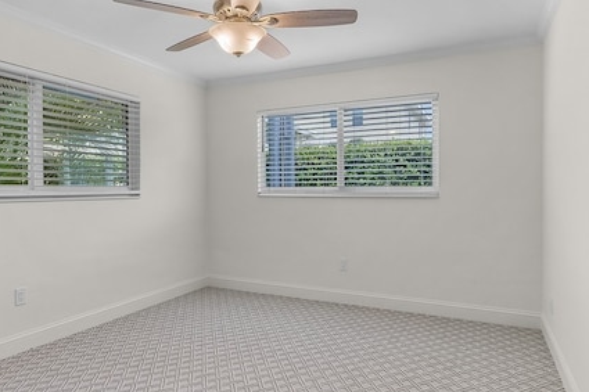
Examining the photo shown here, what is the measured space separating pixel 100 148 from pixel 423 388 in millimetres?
3050

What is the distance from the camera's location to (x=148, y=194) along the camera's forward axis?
13.5 ft

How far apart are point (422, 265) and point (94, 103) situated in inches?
125

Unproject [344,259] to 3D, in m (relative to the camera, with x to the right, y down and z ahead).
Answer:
(0.48, 0.62, 4.30)

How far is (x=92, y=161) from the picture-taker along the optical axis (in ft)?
11.9

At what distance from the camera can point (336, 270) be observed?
434 centimetres

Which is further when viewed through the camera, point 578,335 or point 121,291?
point 121,291

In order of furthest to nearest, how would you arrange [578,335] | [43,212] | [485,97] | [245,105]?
[245,105], [485,97], [43,212], [578,335]

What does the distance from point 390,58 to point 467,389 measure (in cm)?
279

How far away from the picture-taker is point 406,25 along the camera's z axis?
330 centimetres

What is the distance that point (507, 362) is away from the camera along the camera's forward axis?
2906mm

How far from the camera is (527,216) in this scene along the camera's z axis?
11.9 feet

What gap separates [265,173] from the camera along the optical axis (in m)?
4.74

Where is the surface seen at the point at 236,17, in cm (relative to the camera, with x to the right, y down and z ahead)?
(-31, -94, 230)

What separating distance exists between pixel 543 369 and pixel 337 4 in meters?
2.65

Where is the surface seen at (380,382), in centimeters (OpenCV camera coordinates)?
(50, 109, 258)

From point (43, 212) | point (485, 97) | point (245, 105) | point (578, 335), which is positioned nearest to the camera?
point (578, 335)

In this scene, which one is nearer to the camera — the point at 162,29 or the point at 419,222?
the point at 162,29

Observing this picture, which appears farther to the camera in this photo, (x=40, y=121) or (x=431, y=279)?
(x=431, y=279)

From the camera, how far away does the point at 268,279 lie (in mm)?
4661

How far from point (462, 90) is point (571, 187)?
1.67m

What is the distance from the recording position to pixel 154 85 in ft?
13.7

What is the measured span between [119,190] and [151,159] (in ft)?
1.49
